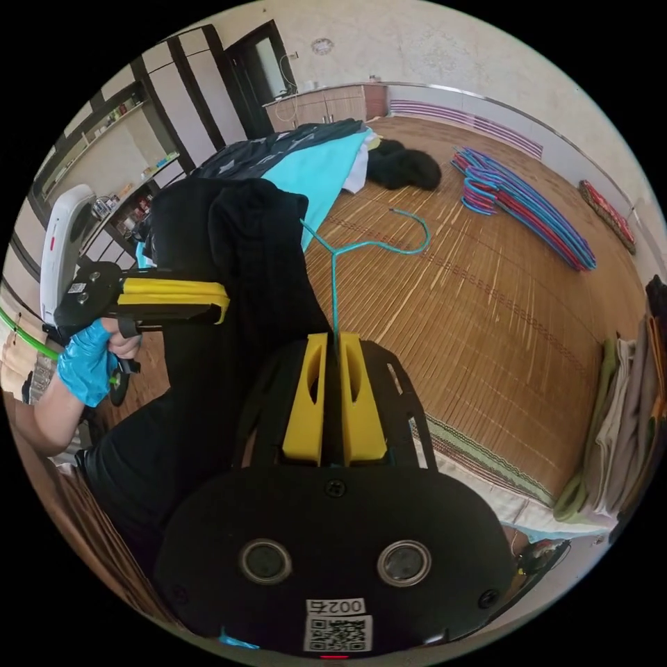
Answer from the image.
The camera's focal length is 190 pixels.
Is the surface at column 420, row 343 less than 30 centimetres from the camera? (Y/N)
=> Y.
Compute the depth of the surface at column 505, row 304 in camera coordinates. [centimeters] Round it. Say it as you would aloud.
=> Twenty-two centimetres.
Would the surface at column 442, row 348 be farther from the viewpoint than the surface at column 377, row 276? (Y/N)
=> N.
